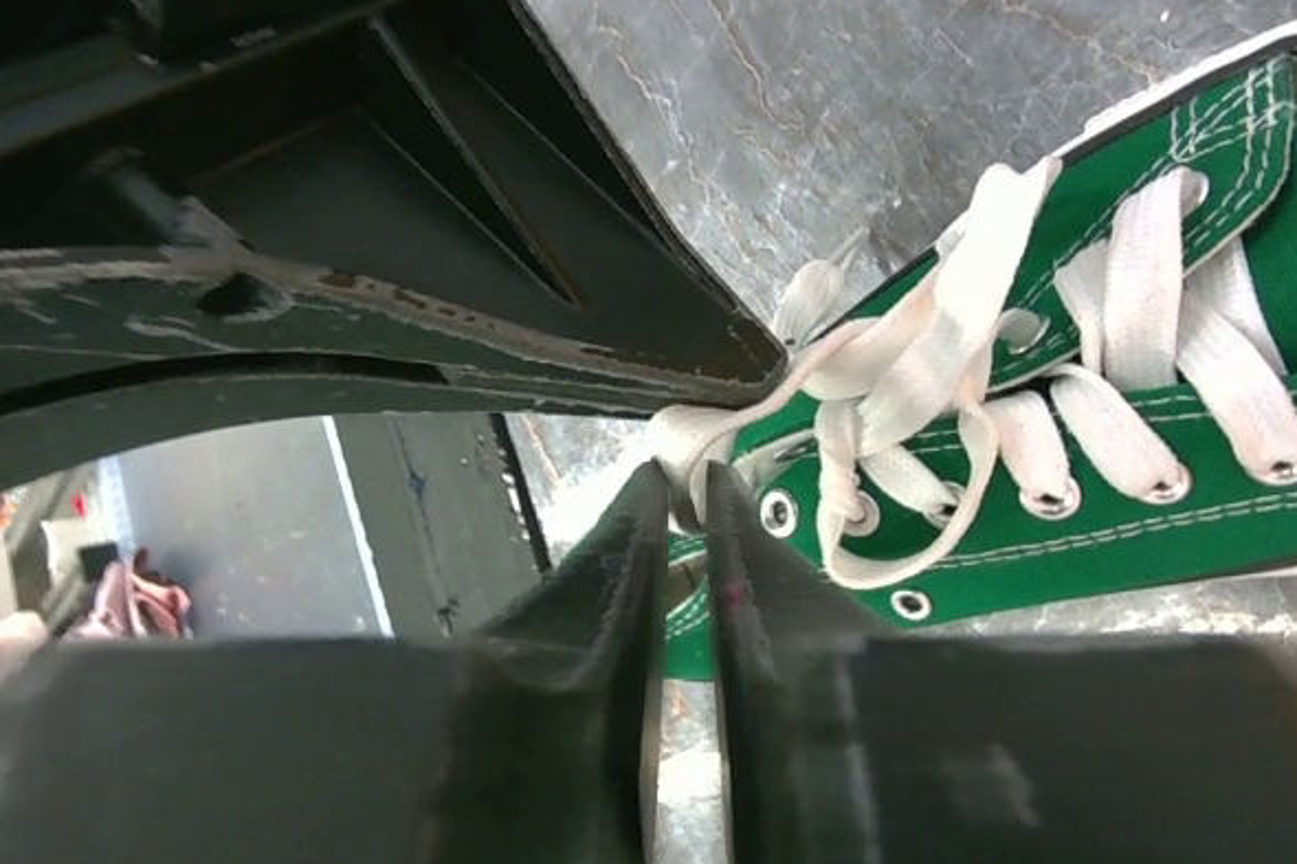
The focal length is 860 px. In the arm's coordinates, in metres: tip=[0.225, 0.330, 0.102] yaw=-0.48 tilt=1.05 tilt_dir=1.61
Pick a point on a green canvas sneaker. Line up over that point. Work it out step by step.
Green canvas sneaker: at (1131, 383)
Spot straight below the gripper: (780, 467)
Offset right in the picture ≈ 0.062 m
Offset up in the picture ≈ 0.018 m
Picture right, in the arm's axes = (cos(yaw), sin(yaw)) = (cos(-0.48), sin(-0.48)) = (0.887, -0.462)
Picture up, in the arm's axes = (-sin(yaw), cos(yaw)) = (0.462, 0.887)
Move = offset right × picture right + offset up × picture up = 0.062 × (0.887, -0.462) + 0.018 × (0.462, 0.887) = (0.063, -0.013) m
Target = tip + move = (0.225, 0.330) + (0.063, -0.013) = (0.288, 0.317) m
Distance to move = √(0.063² + (-0.013)²) = 0.064 m
Lined up before the move (within 0.02 m)? 0.064 ≥ 0.02, so no
